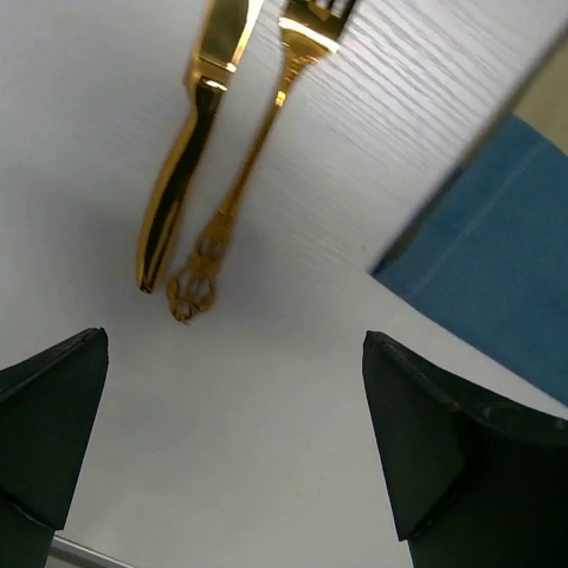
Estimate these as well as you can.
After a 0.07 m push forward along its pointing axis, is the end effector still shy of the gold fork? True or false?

True

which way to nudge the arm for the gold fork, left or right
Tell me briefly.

Right, that's it.

